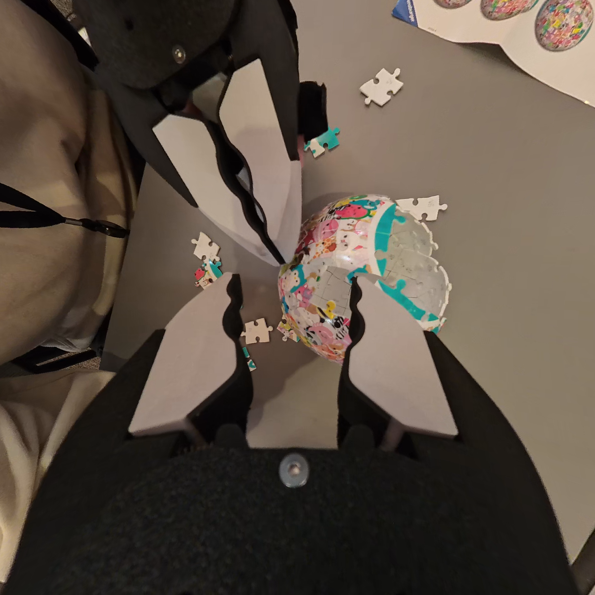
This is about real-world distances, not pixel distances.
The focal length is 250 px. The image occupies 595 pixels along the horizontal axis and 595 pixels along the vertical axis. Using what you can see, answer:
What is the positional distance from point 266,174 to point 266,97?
0.100 ft

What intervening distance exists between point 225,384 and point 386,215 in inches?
5.13

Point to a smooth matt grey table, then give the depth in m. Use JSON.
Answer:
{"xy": [482, 161], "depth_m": 0.236}

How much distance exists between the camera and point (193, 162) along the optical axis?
0.417 feet

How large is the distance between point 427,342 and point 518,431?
0.880 ft

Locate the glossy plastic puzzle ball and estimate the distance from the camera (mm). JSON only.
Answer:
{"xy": [338, 244], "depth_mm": 148}

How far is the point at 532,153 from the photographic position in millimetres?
228

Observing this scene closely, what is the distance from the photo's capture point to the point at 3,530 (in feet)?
0.63

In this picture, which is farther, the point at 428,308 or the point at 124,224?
the point at 124,224

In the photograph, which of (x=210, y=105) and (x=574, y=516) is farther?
(x=574, y=516)

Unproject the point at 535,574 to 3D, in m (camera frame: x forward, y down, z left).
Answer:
(0.040, 0.045, -0.039)

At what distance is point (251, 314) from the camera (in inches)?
11.53

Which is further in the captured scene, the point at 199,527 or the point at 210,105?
the point at 210,105

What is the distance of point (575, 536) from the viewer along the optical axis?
0.809ft

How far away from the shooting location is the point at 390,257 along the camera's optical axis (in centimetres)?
14.3

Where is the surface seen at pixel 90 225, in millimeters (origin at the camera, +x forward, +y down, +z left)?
(280, -81, 232)

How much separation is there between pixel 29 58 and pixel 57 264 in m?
0.20

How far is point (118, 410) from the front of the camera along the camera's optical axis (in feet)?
0.21

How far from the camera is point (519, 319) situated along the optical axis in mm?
241
